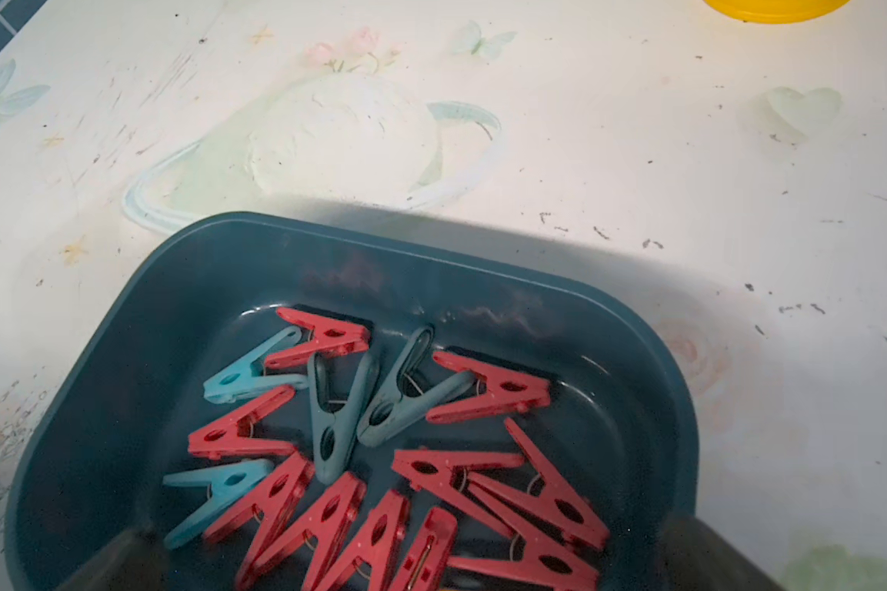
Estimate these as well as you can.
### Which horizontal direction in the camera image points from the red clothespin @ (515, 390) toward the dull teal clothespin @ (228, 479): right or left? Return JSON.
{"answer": "left"}

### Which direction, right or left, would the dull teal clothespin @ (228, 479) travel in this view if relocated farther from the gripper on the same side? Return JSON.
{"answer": "left"}

